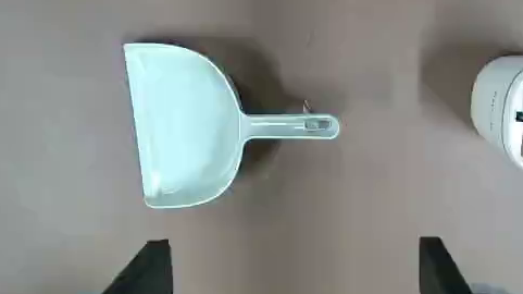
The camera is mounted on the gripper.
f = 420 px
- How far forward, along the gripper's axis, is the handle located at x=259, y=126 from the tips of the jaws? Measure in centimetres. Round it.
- About 39 cm, forward only.
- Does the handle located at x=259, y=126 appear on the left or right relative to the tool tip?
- Left, I think.
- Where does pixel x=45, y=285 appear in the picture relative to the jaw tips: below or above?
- Pixel x=45, y=285 appears below the jaw tips in the picture.
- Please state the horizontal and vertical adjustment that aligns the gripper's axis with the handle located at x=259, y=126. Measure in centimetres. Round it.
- Move the gripper 7 cm to the left and 3 cm down.
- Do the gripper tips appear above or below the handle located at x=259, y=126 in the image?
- In the image, the gripper tips are below the handle located at x=259, y=126.
